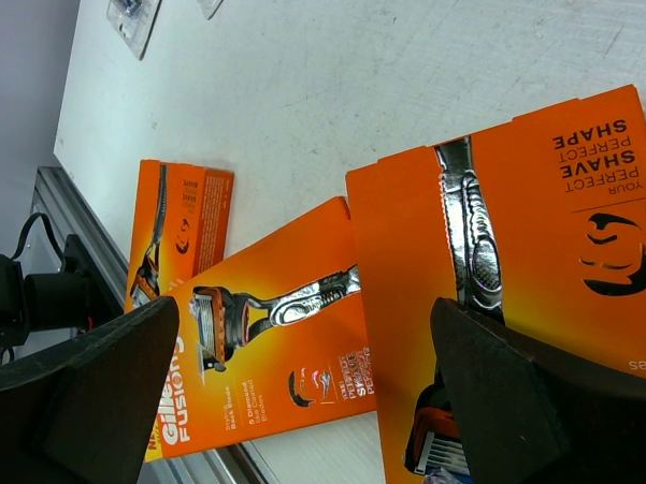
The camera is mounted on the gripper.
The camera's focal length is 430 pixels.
Of the left or right border of the picture, which does the orange pack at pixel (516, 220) sit nearer to? Right
Which edge of the image, right or left, is the orange pack closer to than the gripper is? Right
